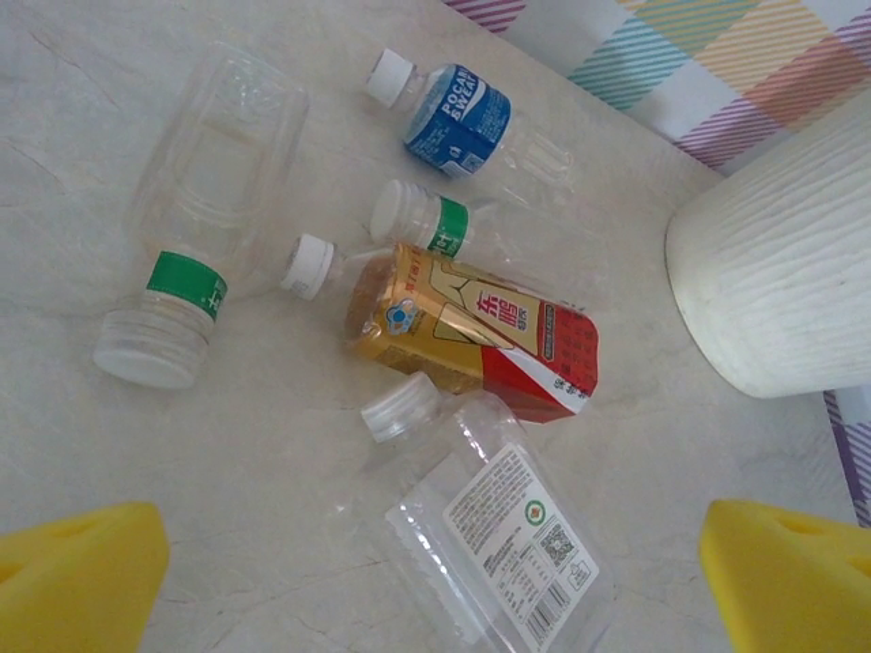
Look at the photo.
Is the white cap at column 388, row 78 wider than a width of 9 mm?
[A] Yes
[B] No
A
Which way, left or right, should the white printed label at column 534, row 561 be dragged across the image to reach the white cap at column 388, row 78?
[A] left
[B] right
A
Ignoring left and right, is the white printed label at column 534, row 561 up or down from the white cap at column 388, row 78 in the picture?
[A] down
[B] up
A
